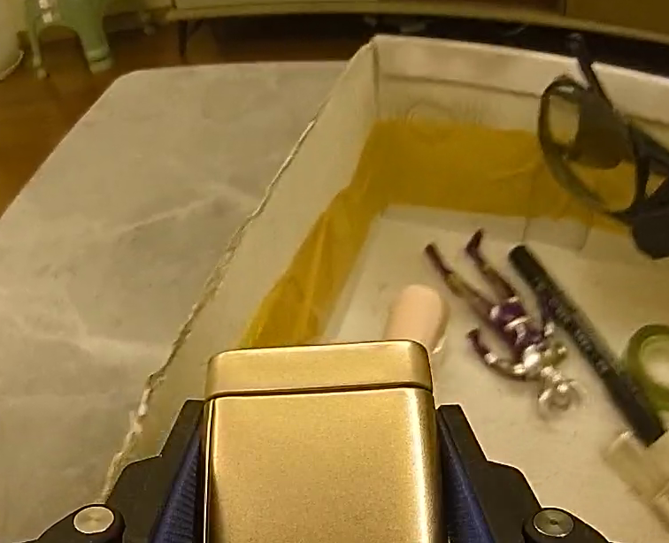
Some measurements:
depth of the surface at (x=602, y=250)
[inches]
11.6 in
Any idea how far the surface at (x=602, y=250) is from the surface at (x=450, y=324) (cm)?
10.7 cm
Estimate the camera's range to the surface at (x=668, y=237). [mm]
173 mm
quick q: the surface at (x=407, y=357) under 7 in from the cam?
yes
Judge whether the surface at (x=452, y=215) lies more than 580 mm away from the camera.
no
